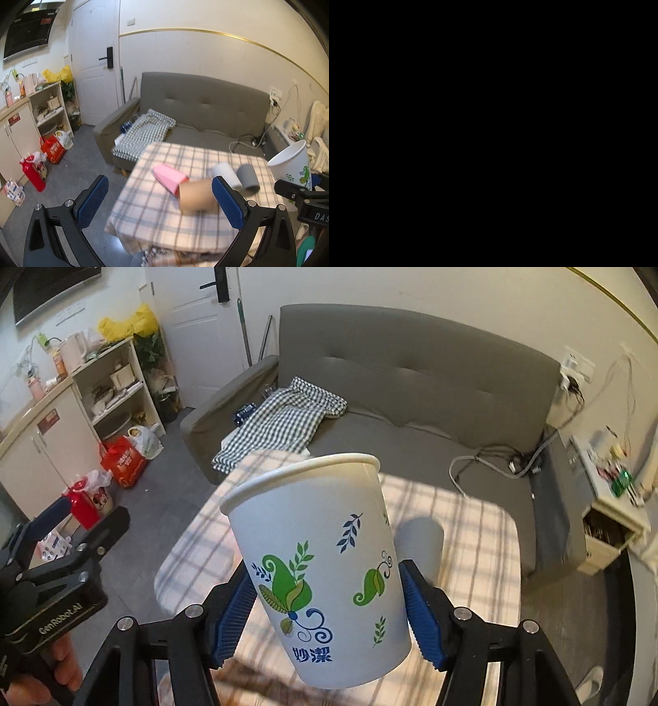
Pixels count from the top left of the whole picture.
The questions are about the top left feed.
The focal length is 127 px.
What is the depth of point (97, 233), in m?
0.582
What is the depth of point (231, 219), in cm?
6.5
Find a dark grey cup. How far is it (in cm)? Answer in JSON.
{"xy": [248, 178], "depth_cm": 29.5}
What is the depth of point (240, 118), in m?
0.863
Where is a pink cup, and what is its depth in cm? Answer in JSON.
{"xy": [170, 178], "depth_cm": 31.9}
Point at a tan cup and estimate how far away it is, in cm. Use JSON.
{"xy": [195, 197], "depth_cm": 25.5}
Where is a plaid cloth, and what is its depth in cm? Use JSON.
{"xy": [164, 216], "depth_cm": 28.0}
